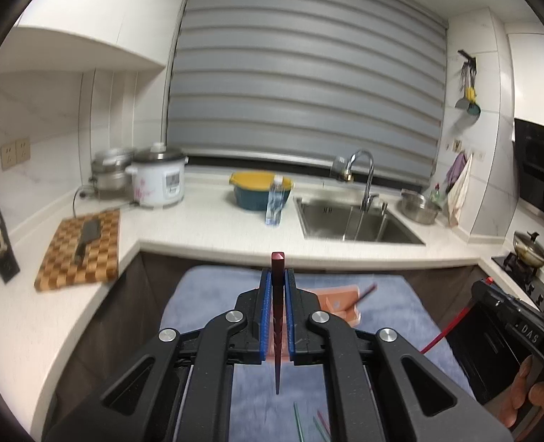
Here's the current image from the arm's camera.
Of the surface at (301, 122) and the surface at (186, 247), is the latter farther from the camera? Nope
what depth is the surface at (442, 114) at 0.995m
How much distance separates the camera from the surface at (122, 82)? 0.772m
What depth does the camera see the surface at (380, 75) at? 0.929m
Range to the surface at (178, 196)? 0.872m
